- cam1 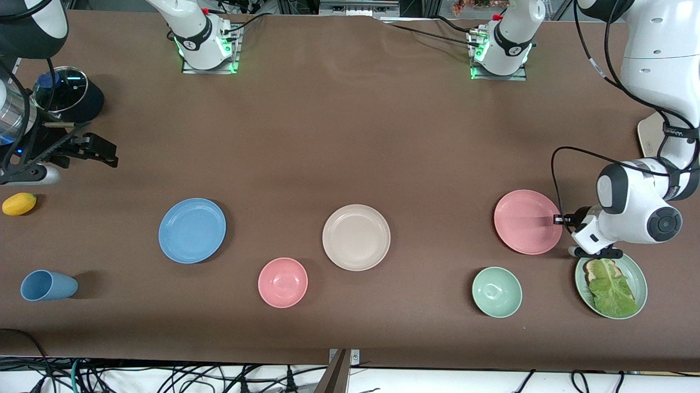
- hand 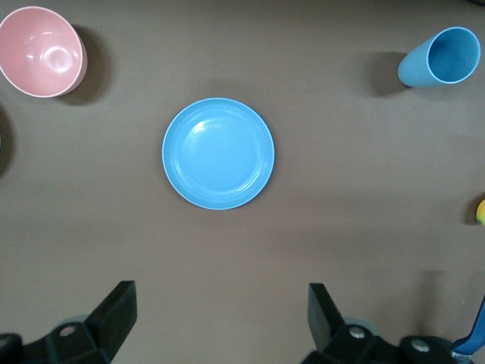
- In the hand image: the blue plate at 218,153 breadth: 202mm
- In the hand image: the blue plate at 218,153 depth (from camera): 536mm
